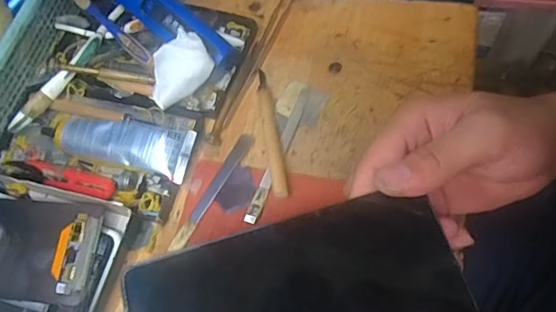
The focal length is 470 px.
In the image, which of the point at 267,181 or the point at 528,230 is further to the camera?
the point at 528,230

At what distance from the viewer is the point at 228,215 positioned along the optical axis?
14.46 inches

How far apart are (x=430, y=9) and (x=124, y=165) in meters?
0.303

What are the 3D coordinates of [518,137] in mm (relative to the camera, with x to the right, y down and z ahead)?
(122, -9, 239)

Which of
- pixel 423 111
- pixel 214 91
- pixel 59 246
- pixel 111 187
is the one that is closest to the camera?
pixel 423 111

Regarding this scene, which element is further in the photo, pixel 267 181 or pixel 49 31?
pixel 49 31

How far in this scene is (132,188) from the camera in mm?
386

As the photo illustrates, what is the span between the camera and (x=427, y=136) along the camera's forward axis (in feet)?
0.852

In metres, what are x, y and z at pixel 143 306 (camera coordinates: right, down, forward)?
(-0.066, 0.074, 0.230)

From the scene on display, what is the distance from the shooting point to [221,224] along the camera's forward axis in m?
0.363

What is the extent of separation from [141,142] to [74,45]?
0.145 metres

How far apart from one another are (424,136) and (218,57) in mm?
204

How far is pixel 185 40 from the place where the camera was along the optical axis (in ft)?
1.243

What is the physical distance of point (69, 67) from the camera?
16.21 inches

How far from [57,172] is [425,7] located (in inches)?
13.83

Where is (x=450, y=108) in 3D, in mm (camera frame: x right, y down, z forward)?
(95, -26, 260)

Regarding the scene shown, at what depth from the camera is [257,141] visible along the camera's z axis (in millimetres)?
400

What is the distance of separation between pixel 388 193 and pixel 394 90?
183mm

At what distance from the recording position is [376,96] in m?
0.402

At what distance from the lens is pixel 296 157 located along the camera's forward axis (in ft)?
1.289

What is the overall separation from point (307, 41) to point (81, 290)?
0.279m

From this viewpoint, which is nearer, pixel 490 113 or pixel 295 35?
pixel 490 113

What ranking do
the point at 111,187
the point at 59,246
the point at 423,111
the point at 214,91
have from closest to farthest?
the point at 423,111 → the point at 59,246 → the point at 111,187 → the point at 214,91
